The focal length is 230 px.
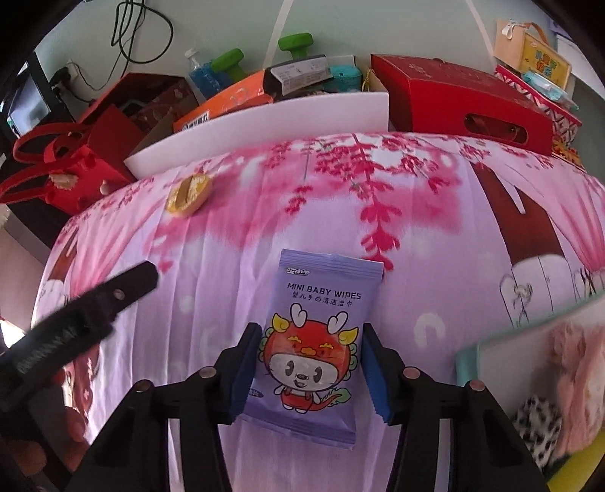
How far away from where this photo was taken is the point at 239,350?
0.310ft

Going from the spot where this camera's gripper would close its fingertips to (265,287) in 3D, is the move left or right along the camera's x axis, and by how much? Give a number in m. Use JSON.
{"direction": "left", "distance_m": 0.028}

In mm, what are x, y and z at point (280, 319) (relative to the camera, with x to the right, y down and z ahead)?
(-14, 27, 118)

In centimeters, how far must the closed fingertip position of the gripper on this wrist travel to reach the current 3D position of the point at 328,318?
2.0

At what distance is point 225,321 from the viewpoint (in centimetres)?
14.3

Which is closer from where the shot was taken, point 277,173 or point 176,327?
point 176,327

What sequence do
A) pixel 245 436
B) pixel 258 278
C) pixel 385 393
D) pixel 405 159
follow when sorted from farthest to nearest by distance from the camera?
pixel 405 159 → pixel 258 278 → pixel 245 436 → pixel 385 393

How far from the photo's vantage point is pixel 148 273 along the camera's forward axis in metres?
0.117

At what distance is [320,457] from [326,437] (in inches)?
0.74

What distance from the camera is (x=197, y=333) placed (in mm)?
142

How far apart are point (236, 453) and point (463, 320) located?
0.157m

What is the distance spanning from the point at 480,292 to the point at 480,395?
8.9 cm

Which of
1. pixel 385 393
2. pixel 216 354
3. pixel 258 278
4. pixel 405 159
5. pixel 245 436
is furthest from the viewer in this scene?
pixel 405 159

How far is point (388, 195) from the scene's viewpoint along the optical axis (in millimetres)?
170

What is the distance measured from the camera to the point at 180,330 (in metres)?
0.144

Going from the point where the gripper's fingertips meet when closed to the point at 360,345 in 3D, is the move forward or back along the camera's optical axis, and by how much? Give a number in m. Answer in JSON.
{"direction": "back", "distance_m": 0.021}

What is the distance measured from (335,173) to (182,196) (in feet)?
0.473

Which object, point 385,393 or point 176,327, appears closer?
point 385,393

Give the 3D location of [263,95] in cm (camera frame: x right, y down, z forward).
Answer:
(-4.9, -19.5, 20.9)

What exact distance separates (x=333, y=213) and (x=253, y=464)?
177mm

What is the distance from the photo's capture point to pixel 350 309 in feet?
0.385

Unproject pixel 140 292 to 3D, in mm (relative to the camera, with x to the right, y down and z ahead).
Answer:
(-95, 14, 107)

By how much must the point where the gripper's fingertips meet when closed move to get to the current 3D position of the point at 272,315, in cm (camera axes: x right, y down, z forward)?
(-1.9, -1.1, -0.8)

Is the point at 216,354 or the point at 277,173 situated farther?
the point at 277,173

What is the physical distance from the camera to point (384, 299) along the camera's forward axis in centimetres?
13.3

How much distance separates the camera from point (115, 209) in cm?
25.7

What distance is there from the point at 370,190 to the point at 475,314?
0.398ft
